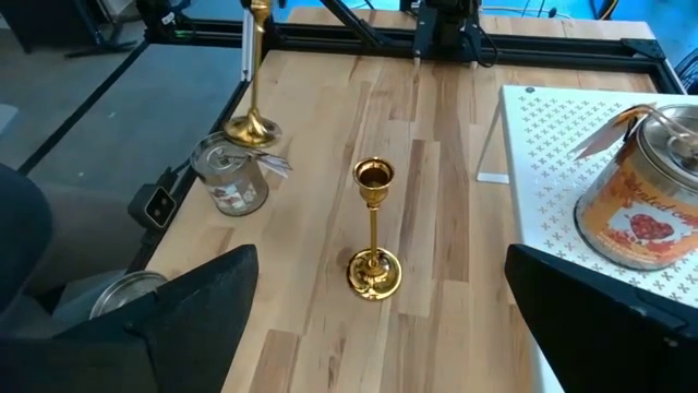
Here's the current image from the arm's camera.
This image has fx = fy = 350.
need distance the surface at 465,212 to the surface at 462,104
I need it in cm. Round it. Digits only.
23
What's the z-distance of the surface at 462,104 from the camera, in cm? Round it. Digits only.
61
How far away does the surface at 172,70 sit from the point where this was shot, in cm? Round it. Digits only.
217
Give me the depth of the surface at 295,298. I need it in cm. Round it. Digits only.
42
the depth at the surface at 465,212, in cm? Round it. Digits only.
48
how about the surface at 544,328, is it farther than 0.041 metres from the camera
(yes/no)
Yes.
